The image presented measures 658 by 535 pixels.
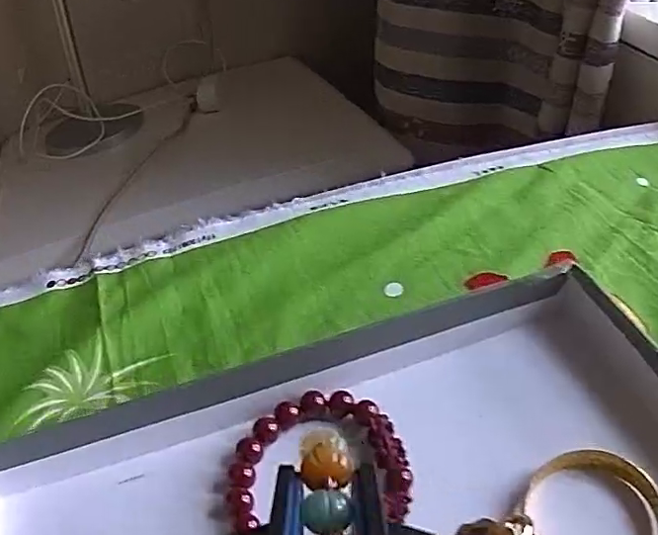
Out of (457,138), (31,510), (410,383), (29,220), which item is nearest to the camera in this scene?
(31,510)

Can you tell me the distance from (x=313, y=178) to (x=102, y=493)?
1.678ft

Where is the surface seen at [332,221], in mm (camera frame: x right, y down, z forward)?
(2, -28, 361)

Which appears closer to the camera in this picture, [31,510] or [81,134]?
[31,510]

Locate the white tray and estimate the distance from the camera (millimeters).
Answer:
[489,388], 260 millimeters

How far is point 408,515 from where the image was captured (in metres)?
0.21

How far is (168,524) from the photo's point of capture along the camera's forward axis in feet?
0.71

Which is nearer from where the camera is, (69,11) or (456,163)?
(456,163)

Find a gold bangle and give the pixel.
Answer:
[600, 521]

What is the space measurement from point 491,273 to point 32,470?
0.818 ft

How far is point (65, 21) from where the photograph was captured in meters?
0.76

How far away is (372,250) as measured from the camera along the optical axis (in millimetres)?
342

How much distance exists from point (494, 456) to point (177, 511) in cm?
13.0

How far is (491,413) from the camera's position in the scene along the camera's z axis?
250 millimetres

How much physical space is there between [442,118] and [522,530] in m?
0.65

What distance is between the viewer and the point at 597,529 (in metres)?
0.20

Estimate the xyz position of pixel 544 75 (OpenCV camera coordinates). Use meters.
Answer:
(0.264, -0.242, 0.696)

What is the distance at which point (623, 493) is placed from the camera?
0.21 metres

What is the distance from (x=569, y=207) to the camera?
0.37m
